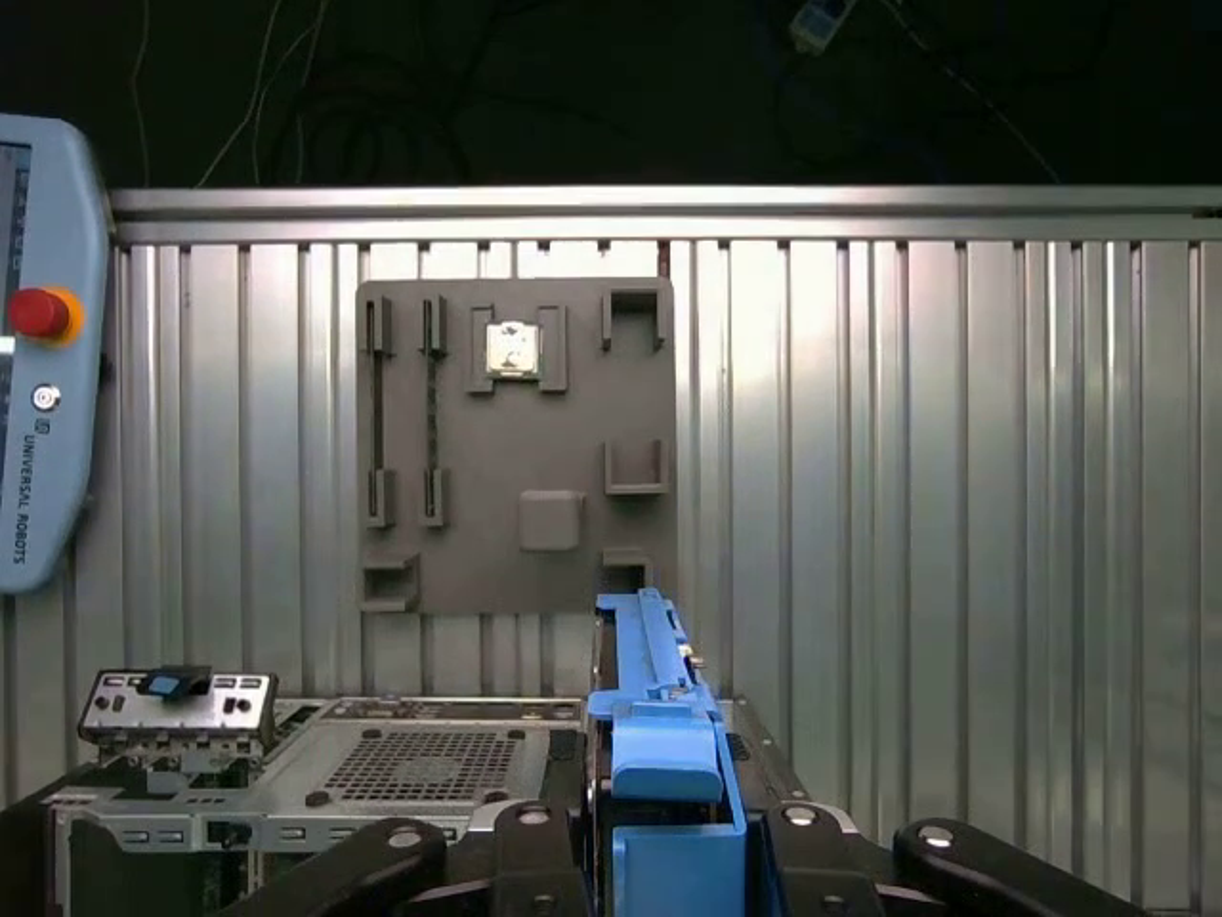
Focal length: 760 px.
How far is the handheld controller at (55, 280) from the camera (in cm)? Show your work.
True size ~ 28.0 cm
Endpoints: (55, 119), (55, 572)
Size in the image = 572 - 119 = 453 px
Distance from the camera = focal length * true size / size in the image = 760 * 28.0 / 453 = 47.0 cm
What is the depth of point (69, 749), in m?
0.496
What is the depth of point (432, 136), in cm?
131.4
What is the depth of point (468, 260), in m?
0.494
